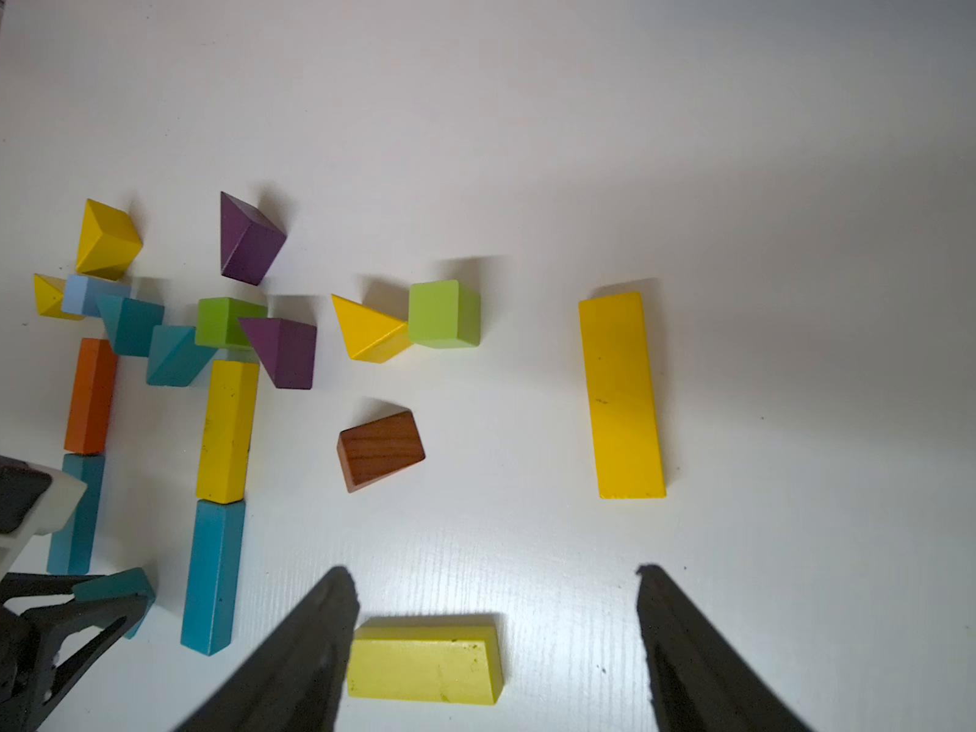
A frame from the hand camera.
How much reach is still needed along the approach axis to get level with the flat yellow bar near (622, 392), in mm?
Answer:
105 mm along the approach axis.
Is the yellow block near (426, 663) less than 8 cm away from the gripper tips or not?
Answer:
No
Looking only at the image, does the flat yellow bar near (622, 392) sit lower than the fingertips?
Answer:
No.
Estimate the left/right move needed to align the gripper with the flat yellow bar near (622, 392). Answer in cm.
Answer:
Roughly 6.2 cm right for the flat yellow bar near (622, 392).
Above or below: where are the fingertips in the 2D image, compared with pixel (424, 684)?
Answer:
The fingertips appear above pixel (424, 684) in the 2D image.
